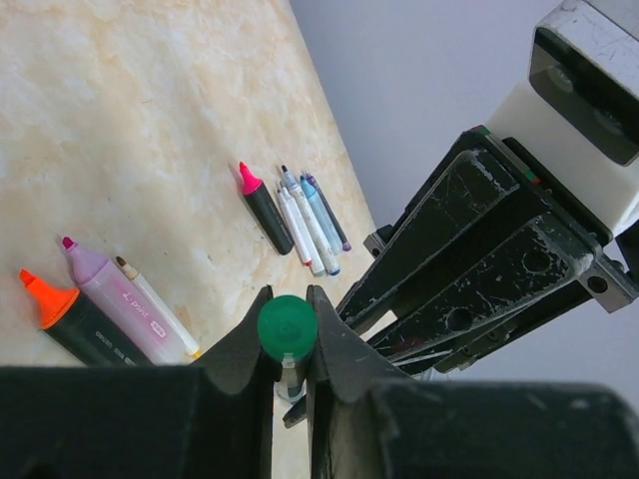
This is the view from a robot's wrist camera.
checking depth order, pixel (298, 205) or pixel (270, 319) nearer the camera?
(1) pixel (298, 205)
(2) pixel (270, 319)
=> 2
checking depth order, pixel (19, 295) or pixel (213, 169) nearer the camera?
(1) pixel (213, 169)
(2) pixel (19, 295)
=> 2
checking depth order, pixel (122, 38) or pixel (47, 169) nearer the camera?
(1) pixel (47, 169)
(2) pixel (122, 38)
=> 1
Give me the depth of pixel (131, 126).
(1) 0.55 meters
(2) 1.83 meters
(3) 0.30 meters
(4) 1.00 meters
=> 3
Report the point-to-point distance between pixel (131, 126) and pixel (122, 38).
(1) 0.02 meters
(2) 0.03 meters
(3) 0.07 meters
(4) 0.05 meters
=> 3
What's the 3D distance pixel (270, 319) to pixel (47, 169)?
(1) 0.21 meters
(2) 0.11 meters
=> 1
